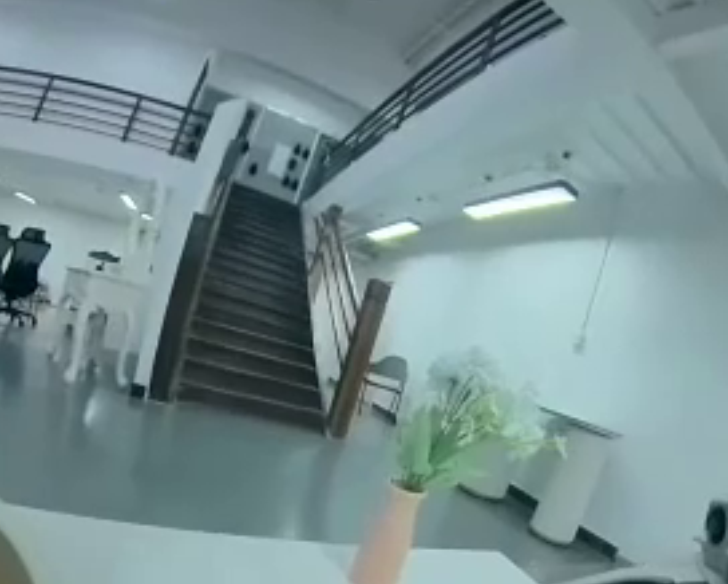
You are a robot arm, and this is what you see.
Please tell me the depth of the spot at (445, 186) as seen from the camera.
Answer: 3.88 m.
How far does the camera sit from the spot at (713, 349)?
Answer: 1.90 m.
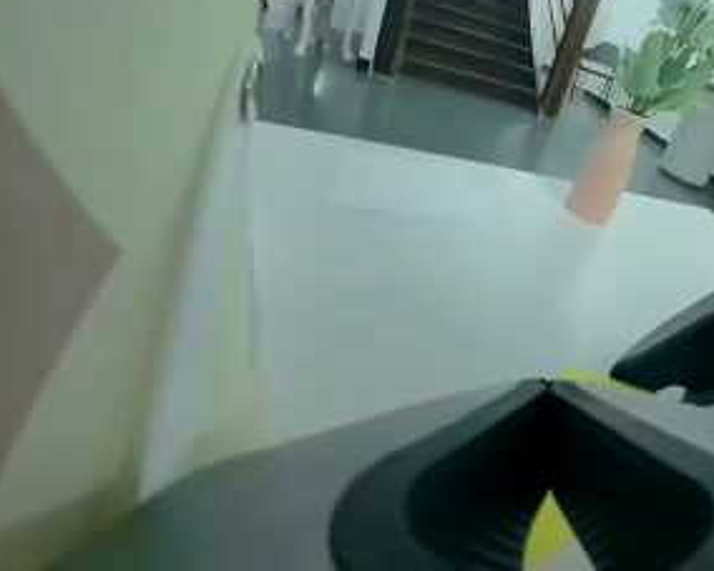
Please tell me the depth of the spot at (702, 38) as seen from the camera.
Answer: 0.18 m.
How far does the camera sit from the spot at (524, 71)?
Answer: 2.55 m.
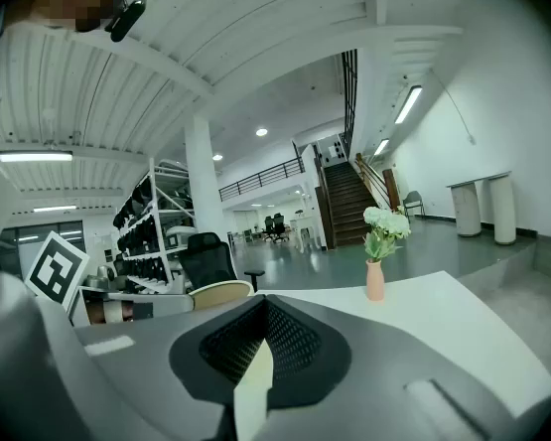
Please tell me the depth of the spot at (236, 92) as seen from the camera.
Answer: 1.38 m.
How far does the camera sit from the spot at (249, 140)?
Answer: 6.03 m.
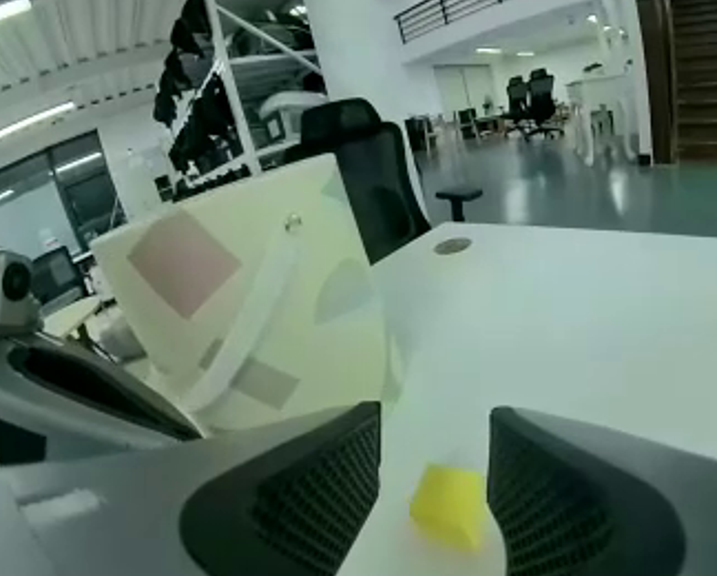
Please tell me the depth of the spot at (472, 479) as seen from the camera.
Answer: 0.15 m.
How far does the camera sit from the spot at (186, 138)?
Answer: 1.90 m.
